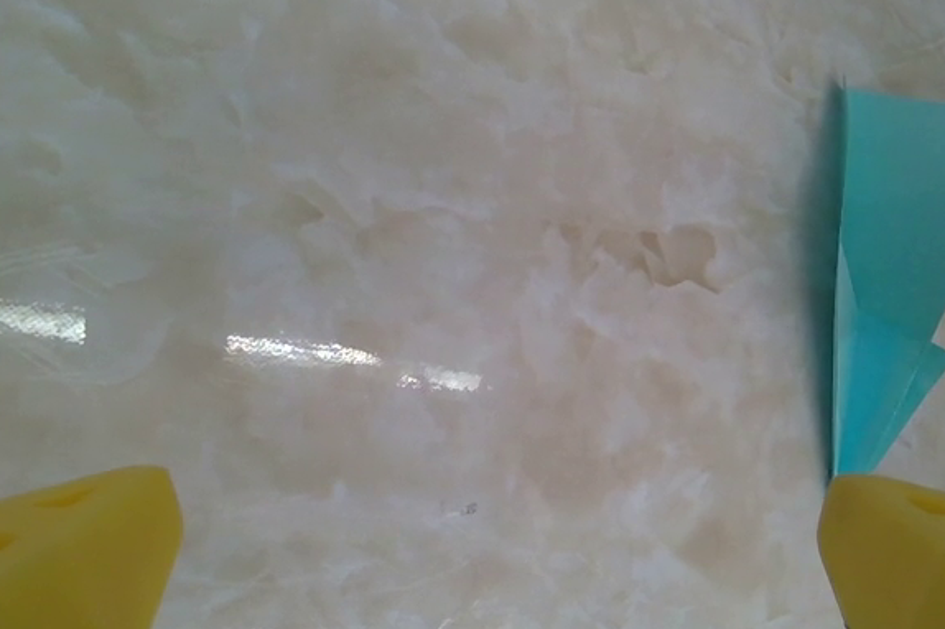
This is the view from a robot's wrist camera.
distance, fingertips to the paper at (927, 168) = 0.33 meters
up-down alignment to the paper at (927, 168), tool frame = 0.03 meters down
